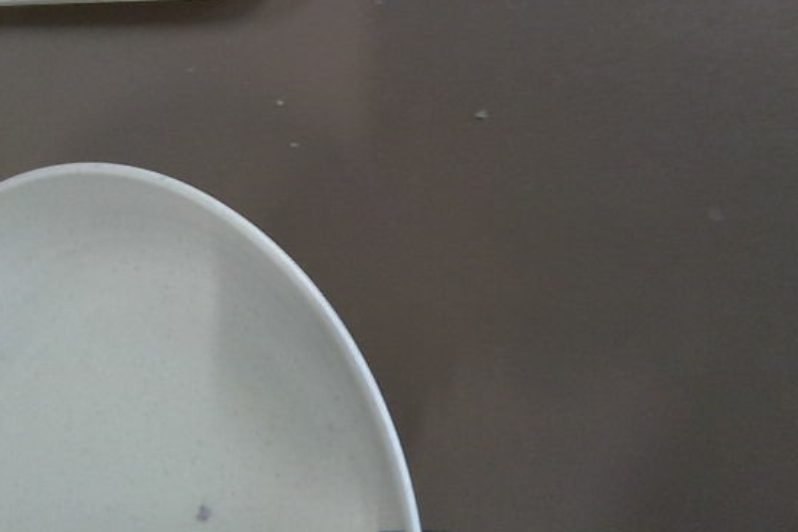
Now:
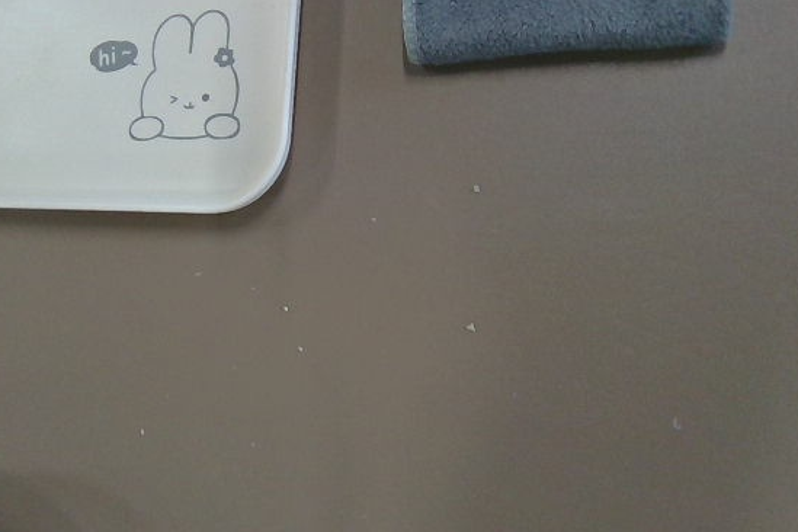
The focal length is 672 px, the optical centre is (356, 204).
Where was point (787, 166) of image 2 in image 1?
out of view
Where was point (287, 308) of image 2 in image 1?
[278, 101]
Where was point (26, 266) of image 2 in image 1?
[16, 68]
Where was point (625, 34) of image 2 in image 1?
out of view
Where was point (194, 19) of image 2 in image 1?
out of view
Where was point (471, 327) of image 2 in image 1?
[477, 114]
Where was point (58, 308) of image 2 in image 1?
[46, 110]
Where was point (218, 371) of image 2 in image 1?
[204, 169]
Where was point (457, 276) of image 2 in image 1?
[465, 59]
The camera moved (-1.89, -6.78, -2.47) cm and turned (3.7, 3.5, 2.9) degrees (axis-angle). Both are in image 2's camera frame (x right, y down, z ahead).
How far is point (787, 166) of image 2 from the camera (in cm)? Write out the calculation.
Same point in image 1: out of view, so can't triangulate
Depth by eye ≈ 24.1 cm
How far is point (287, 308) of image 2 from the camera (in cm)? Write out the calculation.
Same point in image 1: (278, 101)
Lens distortion: small
Without the rotation = (278, 101) rotated by (-3.7, -3.5, -2.9) degrees = (233, 149)
Disparity in y = 149 - 308 = -159 px
Pixels from centre = 149 - 204 = -55 px
Depth = (focal length × move down - pixels from centre × move ahead) / disparity = (672 × (-6.78) - (-55) × (-2.47)) / (-159) = (-4556.16 - 135.85) / (-159) = -4692.01 / (-159) = 29.5 cm
